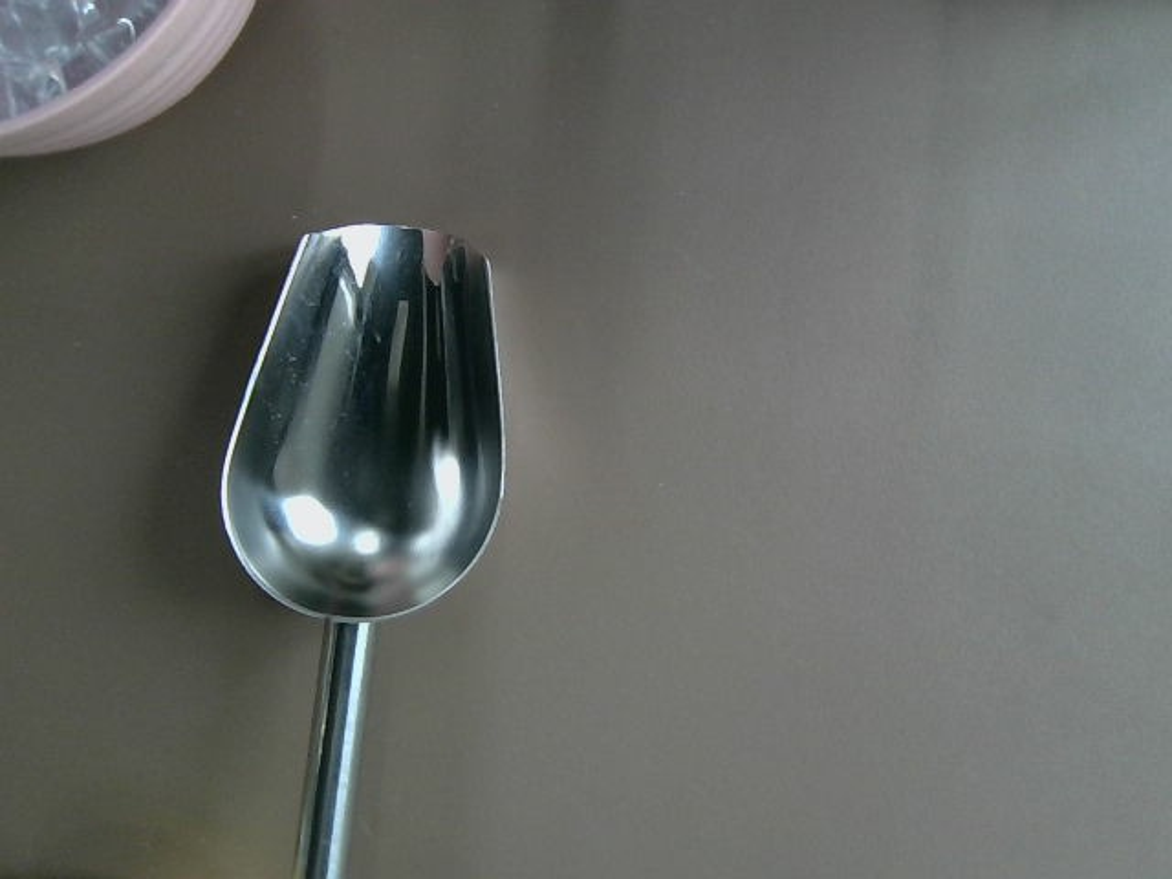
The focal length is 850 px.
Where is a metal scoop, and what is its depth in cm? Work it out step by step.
Position in the image: (367, 440)
Opposite edges: (222, 508), (456, 583)
Apparent size = √((456 − 222)² + (583 − 508)²) = 246 px
Physical size ≈ 8.6 cm
Depth = focal length × physical size / apparent size = 850 × 8.6 / 246 = 29.7 cm
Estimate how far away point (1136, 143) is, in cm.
33.6
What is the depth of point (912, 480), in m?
0.34
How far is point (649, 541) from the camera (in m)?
0.34
